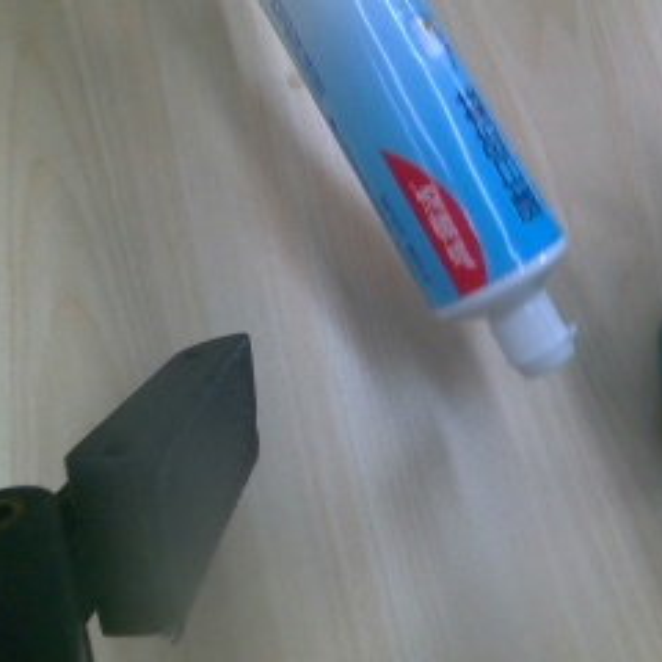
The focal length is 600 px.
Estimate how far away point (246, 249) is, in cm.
18.2
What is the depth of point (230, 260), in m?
0.180
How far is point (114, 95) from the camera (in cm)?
18.6
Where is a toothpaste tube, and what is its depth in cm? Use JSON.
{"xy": [475, 233], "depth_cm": 13.2}
